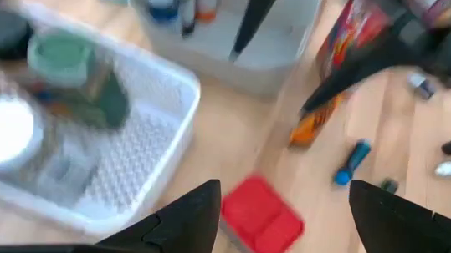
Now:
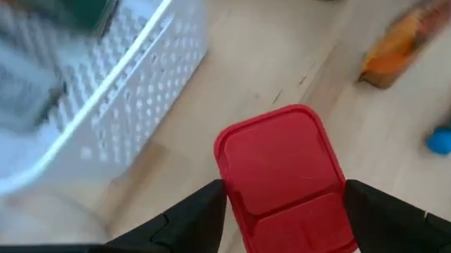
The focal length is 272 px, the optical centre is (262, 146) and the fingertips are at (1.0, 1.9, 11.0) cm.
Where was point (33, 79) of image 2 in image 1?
[83, 164]
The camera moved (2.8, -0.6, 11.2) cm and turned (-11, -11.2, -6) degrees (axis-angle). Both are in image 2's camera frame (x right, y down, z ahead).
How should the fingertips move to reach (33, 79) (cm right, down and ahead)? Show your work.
Match in image 1: (83, 164)
Lens distortion: small
With the camera's turn undone = (83, 164) rotated by (11, 11.2, 6) degrees = (152, 98)
Disparity in x = 152 - 33 = 119 px
Pixels from centre = 152 - 262 = -110 px
Depth = (focal length * move right - pixels from centre * move ahead) / disparity = (272 * 2.8 - (-110) * 11.2) / 119 = (761.6 - (-1232)) / 119 = 1993.6 / 119 = 16.8 cm
Right of the camera ~ -14.4 cm
Down from the camera ~ -4.2 cm
From the fingertips = (right, down, depth) - fingertips = (-14.4, -4.2, 16.8) - (1.0, 1.9, 11.0) = (-15.4, -6.1, 5.8) cm
Between the fingers? no
